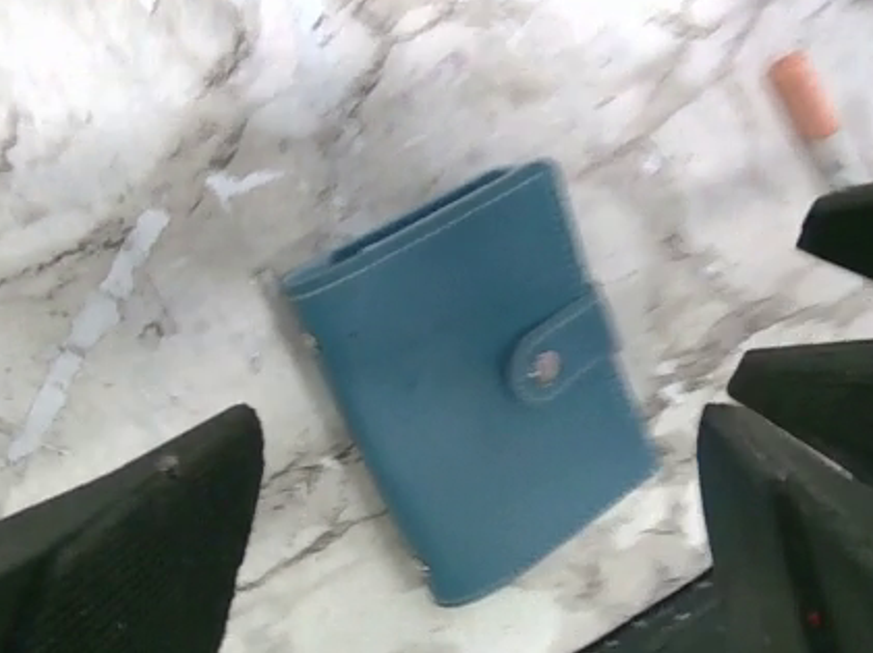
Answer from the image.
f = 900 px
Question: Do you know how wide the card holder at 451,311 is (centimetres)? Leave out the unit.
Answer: 7.9

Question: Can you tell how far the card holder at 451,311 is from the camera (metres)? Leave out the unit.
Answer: 0.230

